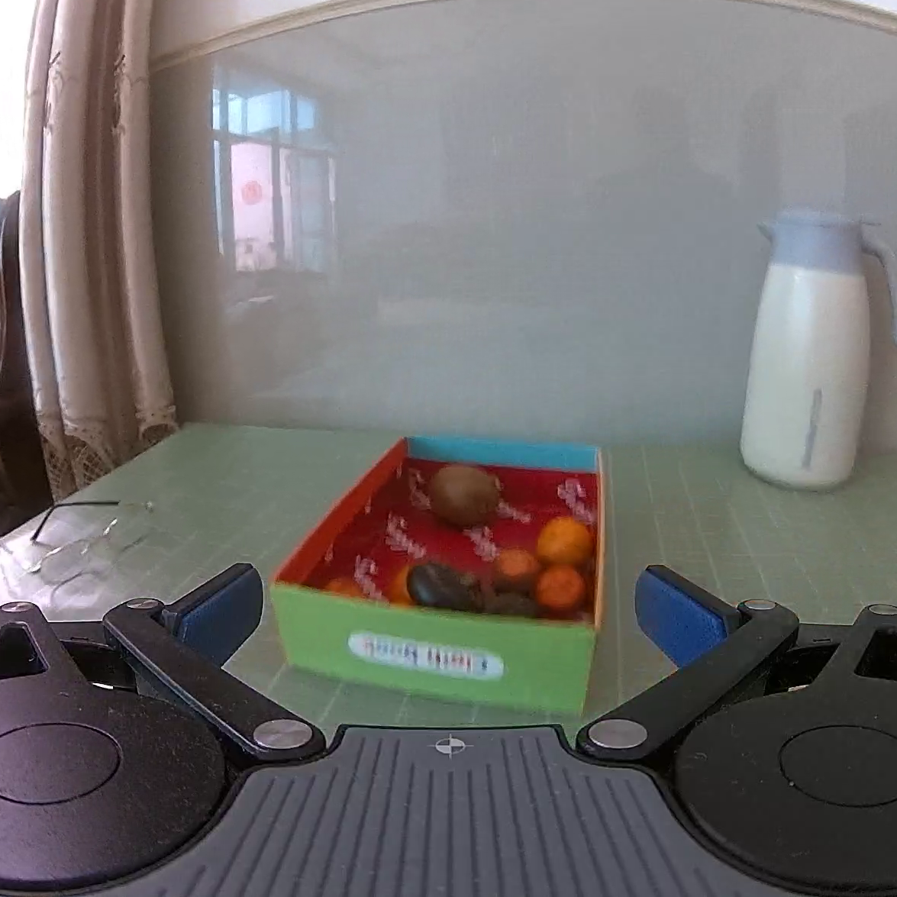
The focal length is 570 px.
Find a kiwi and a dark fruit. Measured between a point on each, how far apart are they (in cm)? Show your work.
Kiwi: pixel (466, 495), depth ~ 42.7 cm
Dark fruit: pixel (436, 585), depth ~ 27.8 cm
Offset across the image ~ 3.4 cm
Depth offset = 42.7 - 27.8 = 14.9 cm
Distance = sqrt(offset across the image**2 + depth offset**2) = sqrt(3.4**2 + 14.9**2) = 15.3 cm
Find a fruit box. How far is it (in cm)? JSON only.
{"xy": [534, 664], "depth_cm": 24.7}
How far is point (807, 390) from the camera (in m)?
0.444
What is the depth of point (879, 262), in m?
0.489
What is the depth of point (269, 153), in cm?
62.6
